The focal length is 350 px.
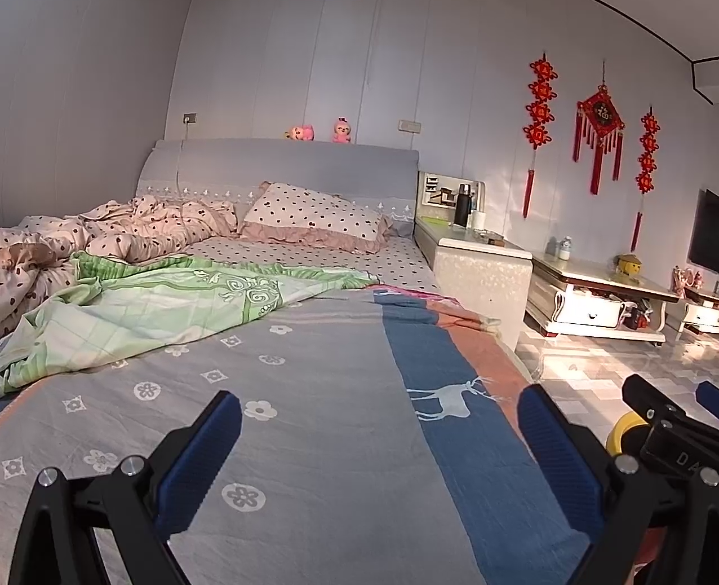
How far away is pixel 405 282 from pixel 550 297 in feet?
4.419

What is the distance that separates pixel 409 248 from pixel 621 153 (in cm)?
225.7

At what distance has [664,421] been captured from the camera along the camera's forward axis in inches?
4.21

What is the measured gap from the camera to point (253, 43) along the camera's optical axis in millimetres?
2087

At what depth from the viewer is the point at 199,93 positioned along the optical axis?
2.214 metres

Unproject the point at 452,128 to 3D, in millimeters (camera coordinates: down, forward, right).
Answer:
(-1200, 2265, 667)

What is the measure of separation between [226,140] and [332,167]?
83.2 cm

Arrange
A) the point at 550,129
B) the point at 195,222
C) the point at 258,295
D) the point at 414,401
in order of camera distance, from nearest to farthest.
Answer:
the point at 414,401 → the point at 258,295 → the point at 195,222 → the point at 550,129

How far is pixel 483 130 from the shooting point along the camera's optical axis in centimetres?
225.5

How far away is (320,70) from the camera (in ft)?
7.100

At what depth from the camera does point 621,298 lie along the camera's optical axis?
200.9cm

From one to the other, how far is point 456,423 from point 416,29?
2.682 meters

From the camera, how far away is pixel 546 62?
2.017 meters

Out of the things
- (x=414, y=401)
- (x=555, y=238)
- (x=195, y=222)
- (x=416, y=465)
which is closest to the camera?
(x=416, y=465)

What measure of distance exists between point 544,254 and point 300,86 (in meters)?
2.269

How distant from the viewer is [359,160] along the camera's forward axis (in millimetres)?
2162

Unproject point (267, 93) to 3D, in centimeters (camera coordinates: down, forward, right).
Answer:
(-147.8, 222.8, -70.2)

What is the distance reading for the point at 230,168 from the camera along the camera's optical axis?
2107 millimetres

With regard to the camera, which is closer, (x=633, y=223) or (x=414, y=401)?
(x=414, y=401)

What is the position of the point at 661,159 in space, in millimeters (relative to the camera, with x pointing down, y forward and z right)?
(-1277, 2153, 2832)

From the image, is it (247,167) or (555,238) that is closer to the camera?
(247,167)

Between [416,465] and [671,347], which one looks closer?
[416,465]

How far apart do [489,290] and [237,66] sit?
7.945ft
